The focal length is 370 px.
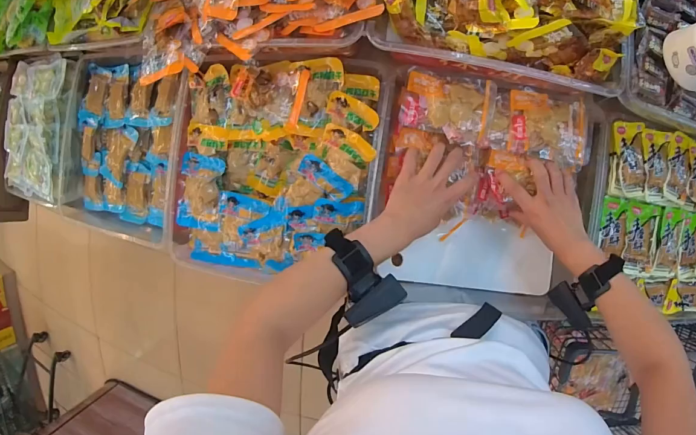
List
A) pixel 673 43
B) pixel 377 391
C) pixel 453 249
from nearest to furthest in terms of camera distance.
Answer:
pixel 377 391 → pixel 673 43 → pixel 453 249

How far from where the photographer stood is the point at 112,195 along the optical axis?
0.591m

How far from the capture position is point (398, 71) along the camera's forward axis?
44.3 centimetres

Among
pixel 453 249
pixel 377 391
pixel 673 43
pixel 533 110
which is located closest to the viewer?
pixel 377 391

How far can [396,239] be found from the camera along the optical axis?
40.6cm

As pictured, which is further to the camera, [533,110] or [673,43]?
[533,110]

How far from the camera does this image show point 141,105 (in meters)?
0.542

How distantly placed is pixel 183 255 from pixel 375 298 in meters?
0.309

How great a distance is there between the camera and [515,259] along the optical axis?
514 mm

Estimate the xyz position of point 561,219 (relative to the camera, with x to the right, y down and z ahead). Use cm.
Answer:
(25.9, 0.6, 40.1)

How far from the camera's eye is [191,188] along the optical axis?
513 mm

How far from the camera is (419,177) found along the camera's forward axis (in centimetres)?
44.5

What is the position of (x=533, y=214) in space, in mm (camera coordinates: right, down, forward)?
(230, -1, 423)

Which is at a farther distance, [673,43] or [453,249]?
[453,249]

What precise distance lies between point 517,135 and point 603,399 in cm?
82.7

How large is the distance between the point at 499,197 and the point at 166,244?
0.484 meters

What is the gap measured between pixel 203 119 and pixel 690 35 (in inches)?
24.56

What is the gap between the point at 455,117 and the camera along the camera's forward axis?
0.421 meters

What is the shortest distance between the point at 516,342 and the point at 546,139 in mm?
253

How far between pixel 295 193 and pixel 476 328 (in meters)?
0.279

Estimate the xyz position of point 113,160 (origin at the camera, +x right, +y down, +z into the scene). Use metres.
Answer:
(-0.432, -0.090, 0.572)

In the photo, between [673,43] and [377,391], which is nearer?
[377,391]

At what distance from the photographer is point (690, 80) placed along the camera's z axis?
0.251m
